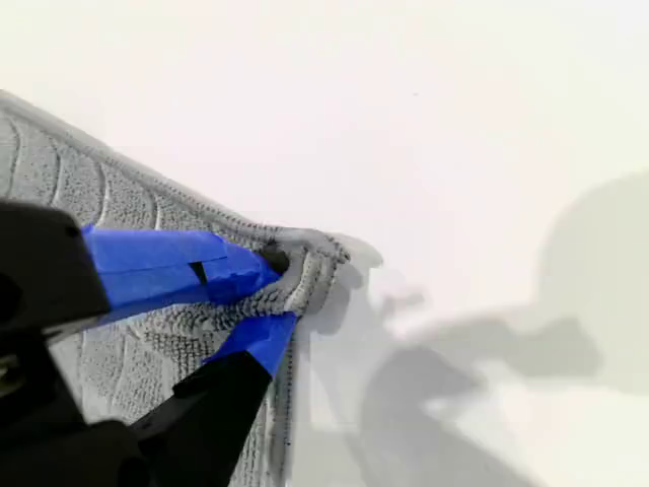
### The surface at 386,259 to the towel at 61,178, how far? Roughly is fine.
approx. 135 mm

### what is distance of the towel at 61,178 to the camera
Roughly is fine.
approx. 182 mm

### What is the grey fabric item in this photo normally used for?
It looks like a towel or cloth, which is normally used for drying or wiping things.

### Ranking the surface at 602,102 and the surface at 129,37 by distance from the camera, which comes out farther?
the surface at 129,37

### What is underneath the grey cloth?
A plain white surface

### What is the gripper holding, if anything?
The corner of a grey cloth

